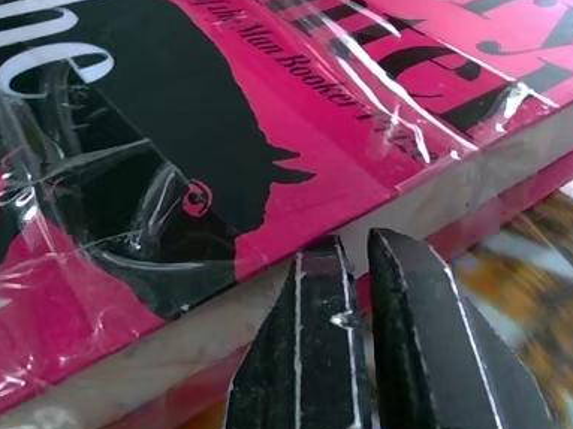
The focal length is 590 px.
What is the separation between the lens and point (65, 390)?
0.290ft

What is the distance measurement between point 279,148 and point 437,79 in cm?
4.3

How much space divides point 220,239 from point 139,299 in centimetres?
1.6

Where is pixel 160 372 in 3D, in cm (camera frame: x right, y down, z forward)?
(-2.1, 2.6, 10.0)

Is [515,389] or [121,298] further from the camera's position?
[121,298]

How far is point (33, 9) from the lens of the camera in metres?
0.16

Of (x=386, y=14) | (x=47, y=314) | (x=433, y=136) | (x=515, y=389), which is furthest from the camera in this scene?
(x=386, y=14)

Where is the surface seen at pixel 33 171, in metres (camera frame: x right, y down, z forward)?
(-0.048, -0.008, 0.113)

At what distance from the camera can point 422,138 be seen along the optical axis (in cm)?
11.7

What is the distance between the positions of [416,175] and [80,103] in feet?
0.24

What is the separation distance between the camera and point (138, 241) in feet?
0.33

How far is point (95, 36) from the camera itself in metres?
0.14

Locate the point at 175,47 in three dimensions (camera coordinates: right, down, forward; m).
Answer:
(-0.027, -0.041, 0.142)

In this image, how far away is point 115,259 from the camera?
9.7 cm

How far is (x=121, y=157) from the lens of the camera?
0.373 feet

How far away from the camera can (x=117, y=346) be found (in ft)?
0.29

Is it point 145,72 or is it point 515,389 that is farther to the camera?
point 145,72

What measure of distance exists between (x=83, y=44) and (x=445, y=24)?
0.300 ft

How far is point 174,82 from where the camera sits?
0.432 ft

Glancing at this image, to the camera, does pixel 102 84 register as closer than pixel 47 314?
No

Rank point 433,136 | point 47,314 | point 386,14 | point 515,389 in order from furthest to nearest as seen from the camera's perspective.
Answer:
point 386,14
point 433,136
point 47,314
point 515,389

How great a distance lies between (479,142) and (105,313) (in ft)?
0.25

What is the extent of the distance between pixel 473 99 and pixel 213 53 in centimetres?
6.1
